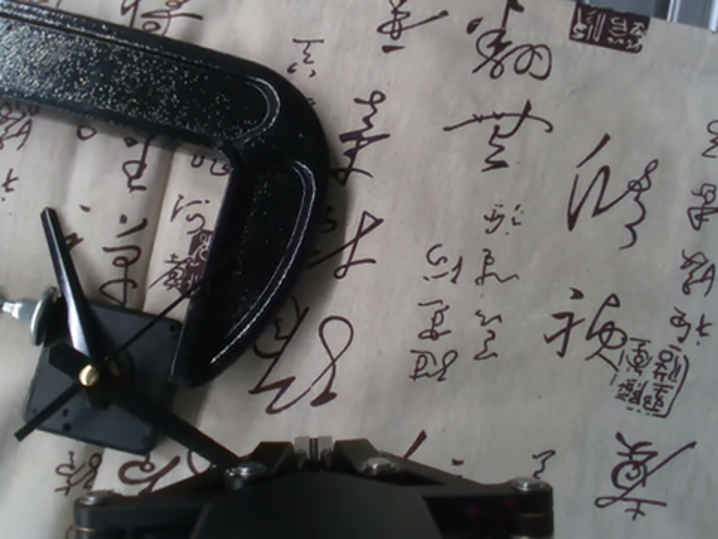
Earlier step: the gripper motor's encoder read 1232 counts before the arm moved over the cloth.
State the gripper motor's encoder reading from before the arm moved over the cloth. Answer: The encoder read 1232 counts.
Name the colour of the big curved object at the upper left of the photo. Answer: It is a glossy, speckled black.
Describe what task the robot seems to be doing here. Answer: The gripper seems to be positioned over a cloth to handle the clock mechanism or the curved frame beside it, though nothing has clearly been grasped yet.
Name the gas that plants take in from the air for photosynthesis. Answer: Carbon dioxide
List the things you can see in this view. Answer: I can see a black clock movement with hands, a large curved black frame like a clamp, a cloth covered in calligraphy and the robot's gripper.
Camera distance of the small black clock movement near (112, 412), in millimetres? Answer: 263mm
